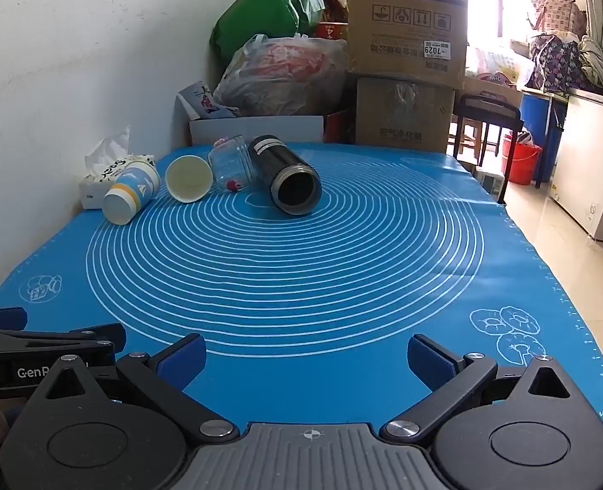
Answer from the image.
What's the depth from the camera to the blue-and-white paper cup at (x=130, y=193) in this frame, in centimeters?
38.0 centimeters
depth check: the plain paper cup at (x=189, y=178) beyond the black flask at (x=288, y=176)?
yes
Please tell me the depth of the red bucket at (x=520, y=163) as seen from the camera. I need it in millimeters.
1849 millimeters
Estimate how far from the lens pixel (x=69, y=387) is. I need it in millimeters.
66 millimeters
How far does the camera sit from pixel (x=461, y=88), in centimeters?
56.4 centimeters
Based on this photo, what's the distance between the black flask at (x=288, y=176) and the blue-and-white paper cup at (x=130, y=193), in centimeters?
21.6 centimeters
